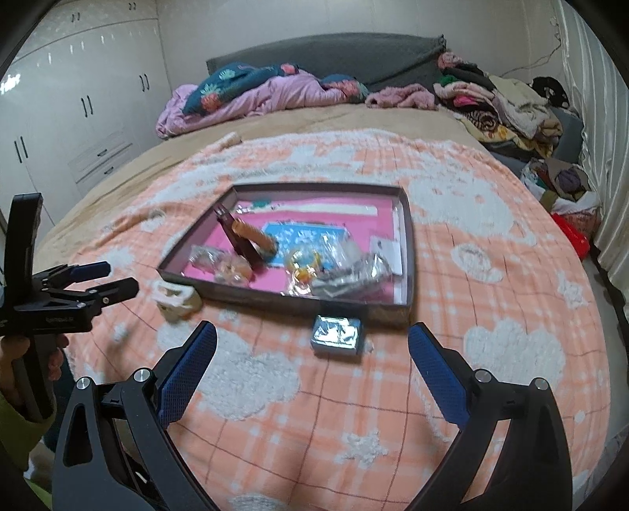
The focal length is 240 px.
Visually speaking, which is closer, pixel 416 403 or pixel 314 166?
pixel 416 403

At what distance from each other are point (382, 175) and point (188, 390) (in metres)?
0.49

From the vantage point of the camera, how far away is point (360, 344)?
216 millimetres

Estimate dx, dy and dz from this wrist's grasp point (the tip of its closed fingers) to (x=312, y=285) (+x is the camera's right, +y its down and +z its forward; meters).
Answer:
(-0.001, -0.012, 0.093)

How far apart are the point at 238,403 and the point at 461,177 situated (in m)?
0.57

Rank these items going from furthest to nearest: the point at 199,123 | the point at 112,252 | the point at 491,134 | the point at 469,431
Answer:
the point at 199,123, the point at 491,134, the point at 112,252, the point at 469,431

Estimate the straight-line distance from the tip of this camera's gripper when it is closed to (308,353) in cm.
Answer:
10.5

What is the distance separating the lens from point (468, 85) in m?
0.98

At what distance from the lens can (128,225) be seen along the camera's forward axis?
17.29 inches

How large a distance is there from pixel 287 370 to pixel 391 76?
6.789ft

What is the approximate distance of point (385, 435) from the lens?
0.491 feet

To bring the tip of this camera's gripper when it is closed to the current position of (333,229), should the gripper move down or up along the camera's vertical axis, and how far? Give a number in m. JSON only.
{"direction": "up", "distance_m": 0.078}

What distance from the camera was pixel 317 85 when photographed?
1245 mm

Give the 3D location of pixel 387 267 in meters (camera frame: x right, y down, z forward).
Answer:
(0.069, 0.008, 0.214)

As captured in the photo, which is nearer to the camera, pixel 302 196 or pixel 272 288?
pixel 272 288

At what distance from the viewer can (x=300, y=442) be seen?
157 mm

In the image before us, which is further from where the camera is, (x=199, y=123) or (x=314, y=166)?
(x=199, y=123)

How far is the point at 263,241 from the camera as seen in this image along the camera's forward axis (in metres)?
0.30

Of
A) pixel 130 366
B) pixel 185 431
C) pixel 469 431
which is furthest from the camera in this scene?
pixel 130 366

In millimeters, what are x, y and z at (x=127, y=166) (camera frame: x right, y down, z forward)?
(-1116, -560, 1061)

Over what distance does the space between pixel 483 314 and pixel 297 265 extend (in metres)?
0.22

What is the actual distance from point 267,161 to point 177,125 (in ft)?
4.17

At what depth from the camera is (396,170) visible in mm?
485

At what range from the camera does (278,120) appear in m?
1.08

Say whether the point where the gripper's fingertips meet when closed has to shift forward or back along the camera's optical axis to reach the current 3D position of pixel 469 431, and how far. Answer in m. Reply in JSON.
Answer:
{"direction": "back", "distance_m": 0.085}

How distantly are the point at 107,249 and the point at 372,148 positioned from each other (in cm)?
71.4

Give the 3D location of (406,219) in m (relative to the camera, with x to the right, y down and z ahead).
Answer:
(0.125, -0.052, 0.302)
